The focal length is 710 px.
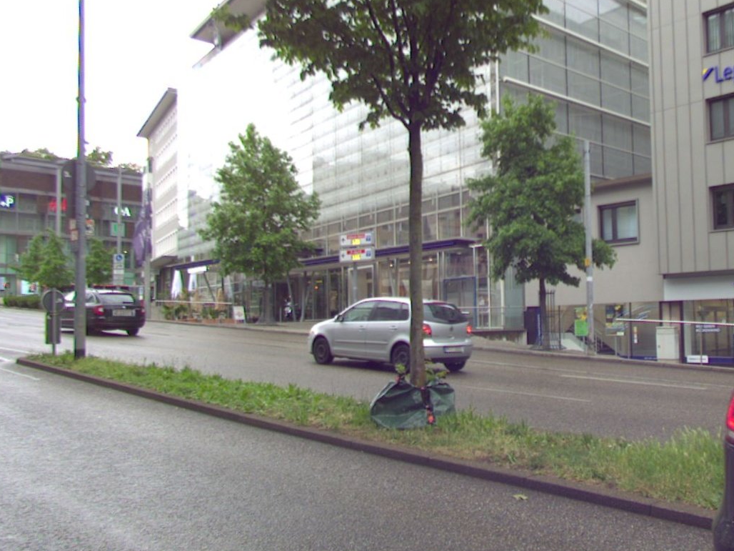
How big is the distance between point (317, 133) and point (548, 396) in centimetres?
3755

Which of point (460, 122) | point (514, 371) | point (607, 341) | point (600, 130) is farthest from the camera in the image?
point (600, 130)

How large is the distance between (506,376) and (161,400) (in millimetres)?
6658

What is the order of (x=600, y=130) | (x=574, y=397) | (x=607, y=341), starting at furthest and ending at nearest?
(x=600, y=130)
(x=607, y=341)
(x=574, y=397)

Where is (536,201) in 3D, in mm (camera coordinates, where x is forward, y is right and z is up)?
(20327, 4948, 2108)

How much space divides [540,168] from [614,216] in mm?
8804

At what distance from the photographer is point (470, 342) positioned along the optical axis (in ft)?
42.9

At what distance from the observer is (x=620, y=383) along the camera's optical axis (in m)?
12.7

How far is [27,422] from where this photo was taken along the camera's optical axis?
28.0 feet

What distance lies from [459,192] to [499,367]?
2074 cm

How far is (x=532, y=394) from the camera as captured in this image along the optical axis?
35.5ft

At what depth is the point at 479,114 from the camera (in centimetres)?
758

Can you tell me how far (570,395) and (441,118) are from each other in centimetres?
522

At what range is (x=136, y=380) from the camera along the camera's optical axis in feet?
36.2

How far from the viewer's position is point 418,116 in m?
6.97

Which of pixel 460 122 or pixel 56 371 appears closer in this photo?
pixel 460 122

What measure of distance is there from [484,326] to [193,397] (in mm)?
6101

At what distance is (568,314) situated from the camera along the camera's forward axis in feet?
106

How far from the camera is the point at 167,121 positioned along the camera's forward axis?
255 ft

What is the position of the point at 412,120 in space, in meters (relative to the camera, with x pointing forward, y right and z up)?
(7.14, 0.46, 1.51)

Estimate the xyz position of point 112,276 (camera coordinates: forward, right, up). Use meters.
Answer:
(46.20, -15.24, -0.05)

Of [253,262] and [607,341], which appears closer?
[607,341]

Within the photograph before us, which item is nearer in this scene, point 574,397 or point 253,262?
point 574,397
